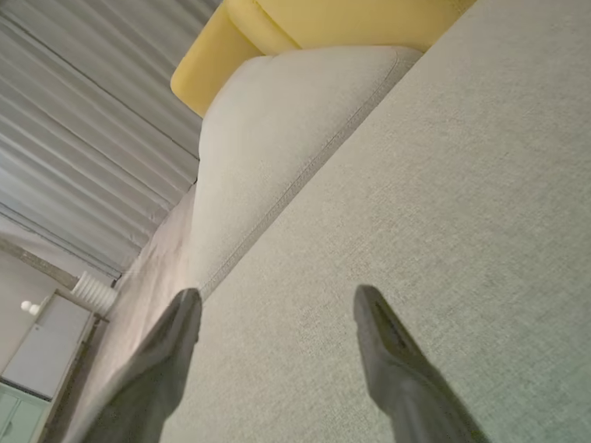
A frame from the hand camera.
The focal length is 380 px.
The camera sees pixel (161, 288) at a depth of 234.7 cm.
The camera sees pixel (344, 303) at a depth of 24.0 cm.
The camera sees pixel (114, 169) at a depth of 371.2 cm.
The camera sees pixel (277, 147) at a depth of 68.1 cm.
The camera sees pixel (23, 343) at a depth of 229.7 cm.
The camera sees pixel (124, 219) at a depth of 389.2 cm.
